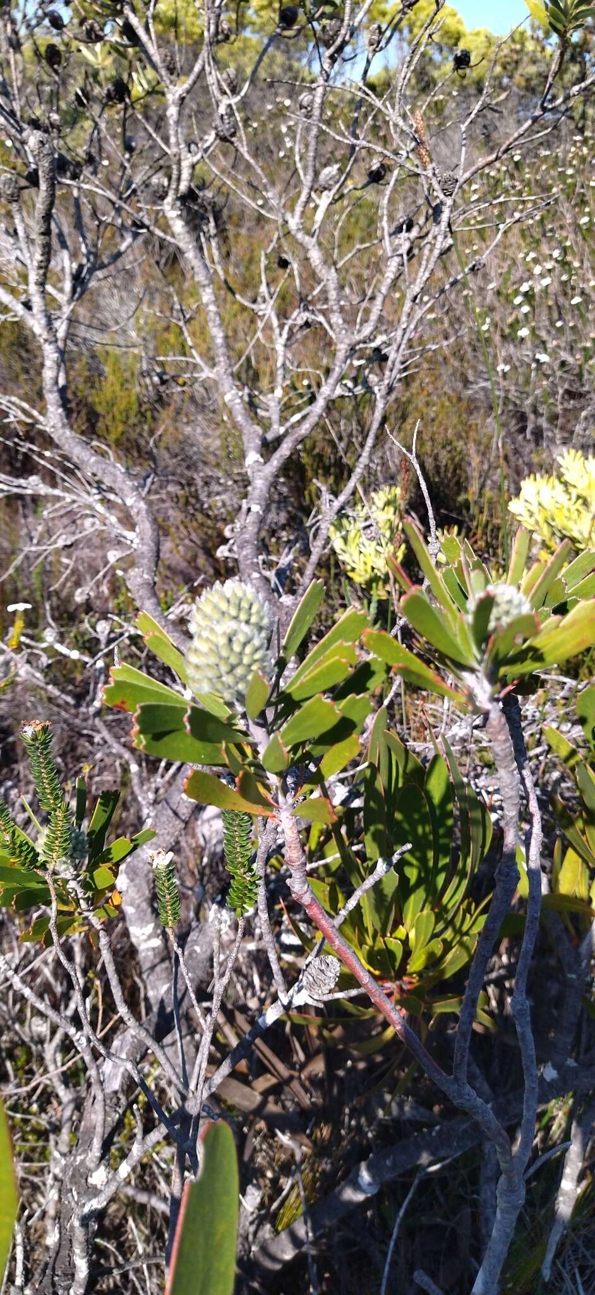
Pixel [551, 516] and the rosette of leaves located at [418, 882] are 28.5 cm apart.
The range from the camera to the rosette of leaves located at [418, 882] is 56.0 cm.
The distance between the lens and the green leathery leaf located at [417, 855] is 54.8 cm.
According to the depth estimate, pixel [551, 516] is 65.8 cm from the camera.
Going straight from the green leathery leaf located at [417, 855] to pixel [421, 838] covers 1.3 cm.
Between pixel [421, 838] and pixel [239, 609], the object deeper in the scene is pixel [421, 838].
